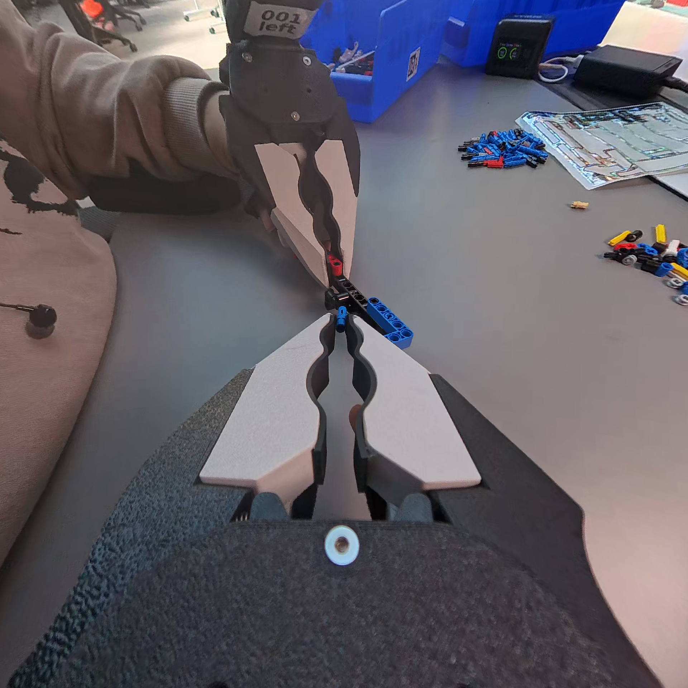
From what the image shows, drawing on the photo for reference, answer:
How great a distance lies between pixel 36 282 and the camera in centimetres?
19.4

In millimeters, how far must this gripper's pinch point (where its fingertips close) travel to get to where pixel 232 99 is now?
159

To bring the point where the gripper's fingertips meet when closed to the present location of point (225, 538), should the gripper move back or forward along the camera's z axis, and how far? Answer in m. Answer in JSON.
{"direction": "back", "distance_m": 0.102}

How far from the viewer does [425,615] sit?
4.2 cm

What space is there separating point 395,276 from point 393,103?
347mm

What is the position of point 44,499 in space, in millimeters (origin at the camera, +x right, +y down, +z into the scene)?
(-167, 87, 161)

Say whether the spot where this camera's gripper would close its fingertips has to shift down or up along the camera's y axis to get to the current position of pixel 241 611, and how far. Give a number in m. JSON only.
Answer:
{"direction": "down", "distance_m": 0.054}

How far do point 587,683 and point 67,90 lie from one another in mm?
433

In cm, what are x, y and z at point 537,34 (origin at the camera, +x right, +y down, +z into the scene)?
(27.3, -43.7, 40.7)

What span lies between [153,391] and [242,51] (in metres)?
0.225

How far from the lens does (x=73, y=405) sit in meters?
0.183

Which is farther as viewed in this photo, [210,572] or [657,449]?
[657,449]

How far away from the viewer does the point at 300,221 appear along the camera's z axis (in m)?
0.195

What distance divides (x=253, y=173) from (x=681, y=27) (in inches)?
191.30

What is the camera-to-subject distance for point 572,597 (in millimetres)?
47

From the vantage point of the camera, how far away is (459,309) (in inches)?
8.50

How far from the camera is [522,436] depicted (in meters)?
0.165

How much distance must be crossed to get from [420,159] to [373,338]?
1.038ft

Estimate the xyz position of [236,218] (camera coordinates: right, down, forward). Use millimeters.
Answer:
(-110, -129, 295)

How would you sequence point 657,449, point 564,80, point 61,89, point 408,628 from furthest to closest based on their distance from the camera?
1. point 564,80
2. point 61,89
3. point 657,449
4. point 408,628

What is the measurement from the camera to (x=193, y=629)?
4.1 centimetres

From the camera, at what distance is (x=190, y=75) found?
0.843 feet

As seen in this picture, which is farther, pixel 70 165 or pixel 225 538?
pixel 70 165

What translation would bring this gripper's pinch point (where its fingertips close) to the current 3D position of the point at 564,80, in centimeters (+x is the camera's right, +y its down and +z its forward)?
(33.1, -38.3, 28.2)

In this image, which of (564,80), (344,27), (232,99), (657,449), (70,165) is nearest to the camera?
(657,449)

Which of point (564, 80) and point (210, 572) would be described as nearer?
point (210, 572)

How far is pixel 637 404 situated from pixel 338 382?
178mm
